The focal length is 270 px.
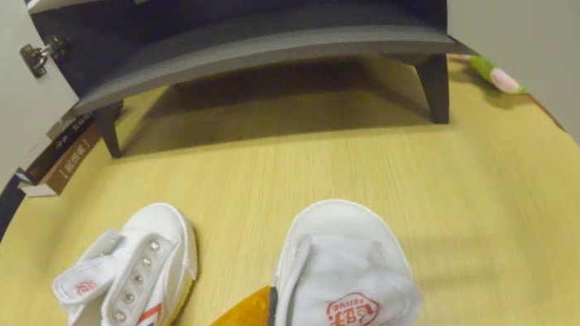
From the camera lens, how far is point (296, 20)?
30.2 cm

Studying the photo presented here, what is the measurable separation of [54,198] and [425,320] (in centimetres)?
55.7

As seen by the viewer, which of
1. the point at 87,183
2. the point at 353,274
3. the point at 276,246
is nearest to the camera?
the point at 353,274

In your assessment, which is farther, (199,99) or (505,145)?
(199,99)

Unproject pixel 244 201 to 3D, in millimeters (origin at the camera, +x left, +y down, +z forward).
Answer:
(45, 43, 258)

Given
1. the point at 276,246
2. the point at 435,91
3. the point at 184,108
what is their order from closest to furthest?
1. the point at 276,246
2. the point at 435,91
3. the point at 184,108

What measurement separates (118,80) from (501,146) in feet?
1.599

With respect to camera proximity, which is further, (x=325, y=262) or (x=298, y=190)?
(x=298, y=190)

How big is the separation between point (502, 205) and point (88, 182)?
0.548 metres

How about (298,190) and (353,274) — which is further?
(298,190)

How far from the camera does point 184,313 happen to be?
17.7 centimetres

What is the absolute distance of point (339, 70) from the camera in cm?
43.1

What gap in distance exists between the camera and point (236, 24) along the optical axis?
35.9cm

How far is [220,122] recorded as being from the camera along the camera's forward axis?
1.223 feet

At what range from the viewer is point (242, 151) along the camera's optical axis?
1.039 ft

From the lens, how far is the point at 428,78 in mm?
259

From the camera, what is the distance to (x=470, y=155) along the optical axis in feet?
0.806

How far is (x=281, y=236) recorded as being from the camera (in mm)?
222

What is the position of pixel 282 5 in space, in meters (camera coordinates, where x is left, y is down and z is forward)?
(0.011, -0.344, 0.431)

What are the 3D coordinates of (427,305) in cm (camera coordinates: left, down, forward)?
(-10.2, 11.4, 15.0)

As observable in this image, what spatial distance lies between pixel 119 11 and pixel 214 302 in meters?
0.550

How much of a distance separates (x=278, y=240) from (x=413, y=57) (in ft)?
0.803

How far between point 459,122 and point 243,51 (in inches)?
10.57
